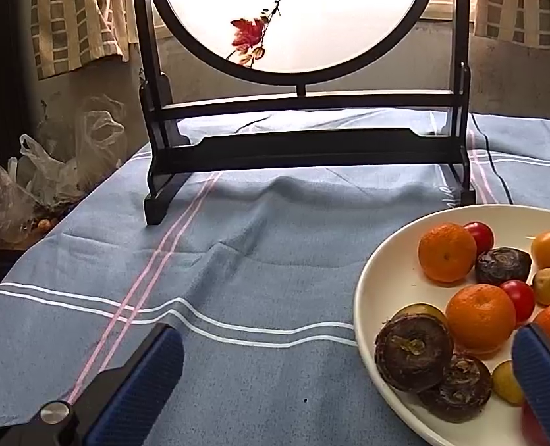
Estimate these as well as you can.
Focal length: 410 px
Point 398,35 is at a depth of 37 centimeters.
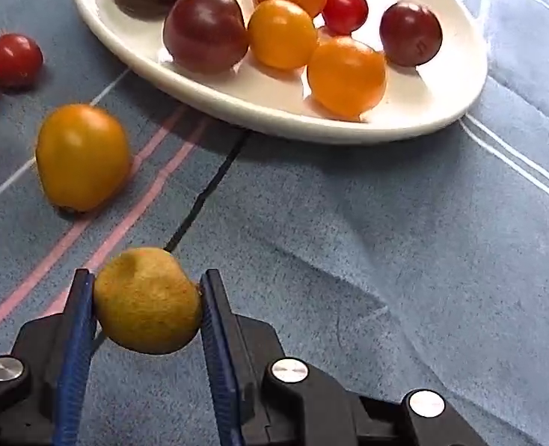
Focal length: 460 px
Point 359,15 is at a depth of 25 centimeters.
